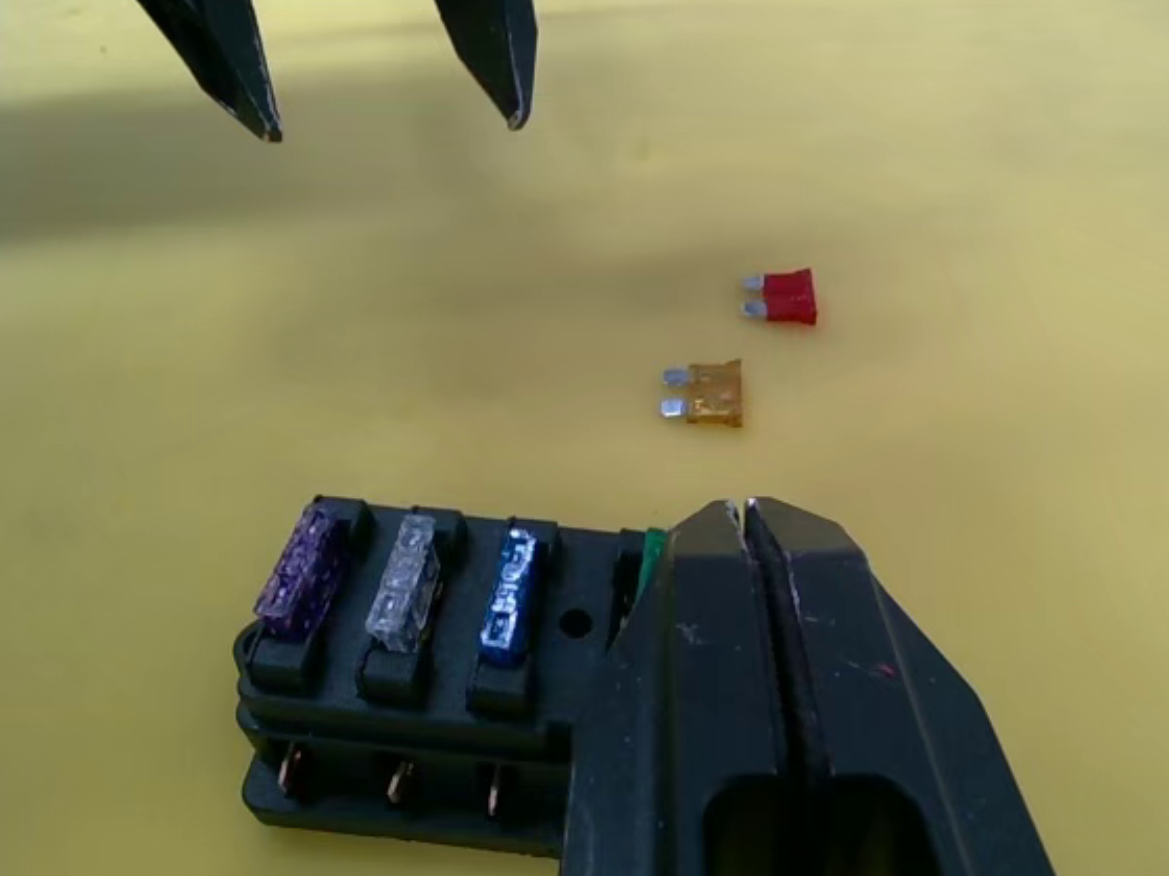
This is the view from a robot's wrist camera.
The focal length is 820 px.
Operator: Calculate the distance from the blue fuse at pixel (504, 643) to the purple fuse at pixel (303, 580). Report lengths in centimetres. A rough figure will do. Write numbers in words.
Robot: Three centimetres.
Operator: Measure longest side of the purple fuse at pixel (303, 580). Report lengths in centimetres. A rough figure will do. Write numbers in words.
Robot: Two centimetres.
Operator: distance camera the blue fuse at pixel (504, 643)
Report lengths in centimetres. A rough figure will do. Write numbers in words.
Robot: Eleven centimetres.
